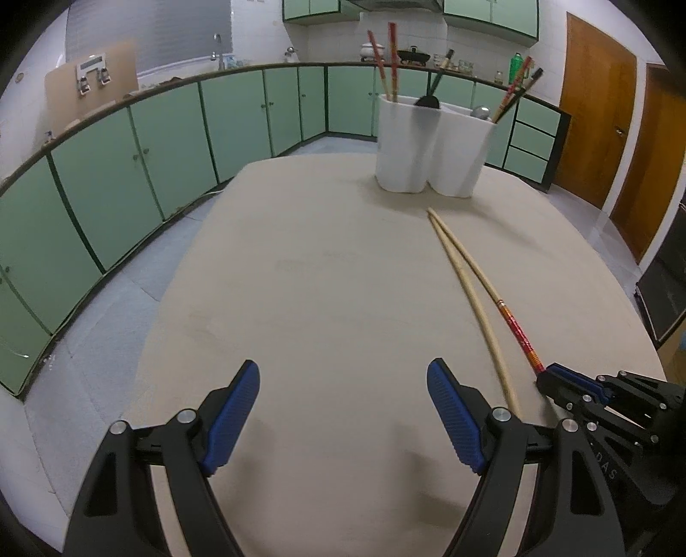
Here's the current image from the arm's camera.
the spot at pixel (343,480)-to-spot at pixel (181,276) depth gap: 10.2 cm
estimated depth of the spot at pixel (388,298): 20.0 cm
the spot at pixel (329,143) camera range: 208.3 cm
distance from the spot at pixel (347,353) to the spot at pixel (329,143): 234.8 cm
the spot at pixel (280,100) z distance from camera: 150.2 cm
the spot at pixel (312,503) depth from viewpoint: 10.4 cm
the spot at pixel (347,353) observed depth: 16.8 cm
